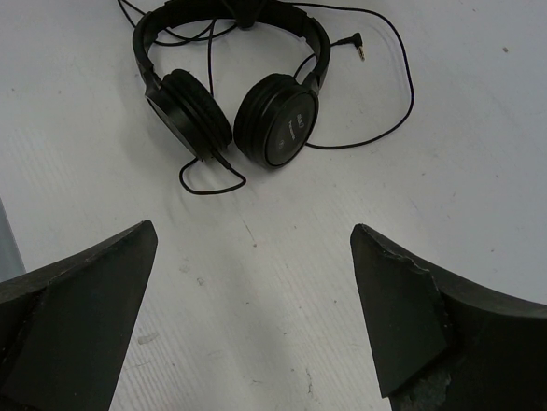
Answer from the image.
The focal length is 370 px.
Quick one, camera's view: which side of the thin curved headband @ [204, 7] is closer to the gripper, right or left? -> right
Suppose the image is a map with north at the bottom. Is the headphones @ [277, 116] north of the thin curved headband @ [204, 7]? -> yes
